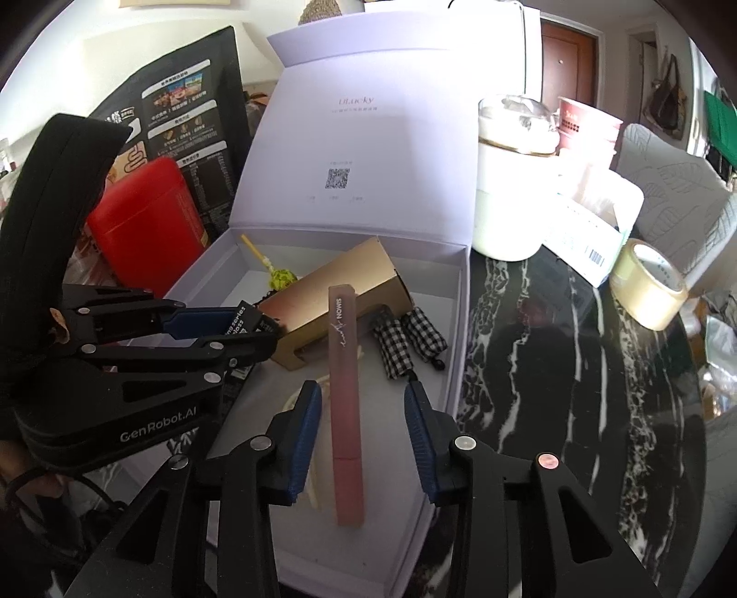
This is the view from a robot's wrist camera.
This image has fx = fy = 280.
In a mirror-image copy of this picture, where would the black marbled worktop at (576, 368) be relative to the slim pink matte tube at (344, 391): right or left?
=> left
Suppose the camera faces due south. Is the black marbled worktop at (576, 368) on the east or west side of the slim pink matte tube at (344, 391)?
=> west
